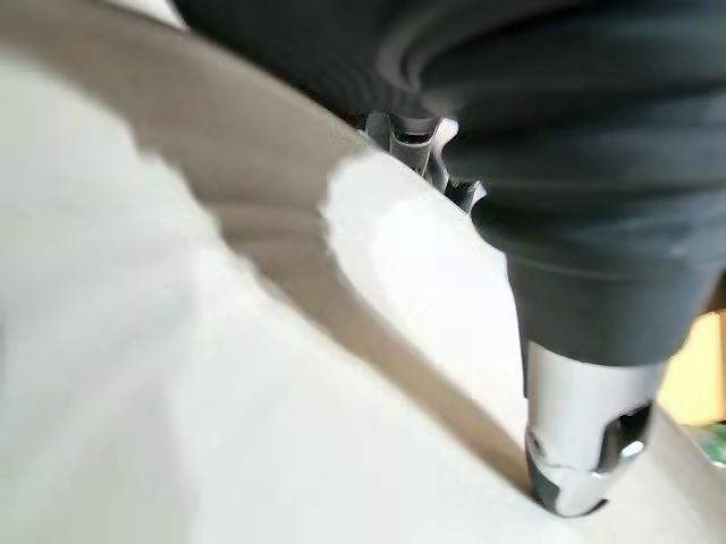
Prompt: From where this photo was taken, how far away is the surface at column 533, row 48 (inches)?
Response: Relative to the camera, the surface at column 533, row 48 sits at a depth of 3.2in.

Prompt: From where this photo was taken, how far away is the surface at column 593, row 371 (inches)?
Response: Relative to the camera, the surface at column 593, row 371 sits at a depth of 3.7in.

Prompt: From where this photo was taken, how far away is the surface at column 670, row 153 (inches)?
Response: Relative to the camera, the surface at column 670, row 153 sits at a depth of 3.4in.

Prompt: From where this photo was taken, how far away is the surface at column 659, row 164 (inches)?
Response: Relative to the camera, the surface at column 659, row 164 sits at a depth of 3.5in.

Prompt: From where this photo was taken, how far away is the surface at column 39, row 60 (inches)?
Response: Relative to the camera, the surface at column 39, row 60 sits at a depth of 4.6in.

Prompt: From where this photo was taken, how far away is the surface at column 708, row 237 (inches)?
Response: Relative to the camera, the surface at column 708, row 237 sits at a depth of 3.7in.

